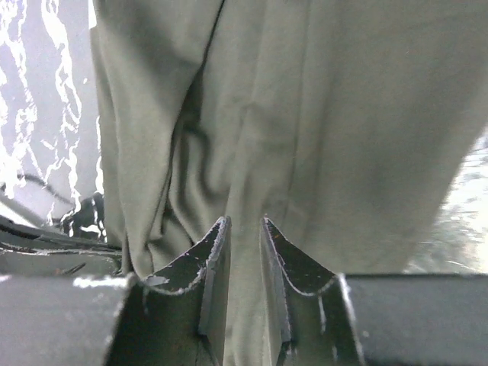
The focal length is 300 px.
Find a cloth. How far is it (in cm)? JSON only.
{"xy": [329, 117], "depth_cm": 14.6}
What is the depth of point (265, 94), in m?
0.157
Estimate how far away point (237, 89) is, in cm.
16.4
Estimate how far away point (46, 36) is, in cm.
22.2
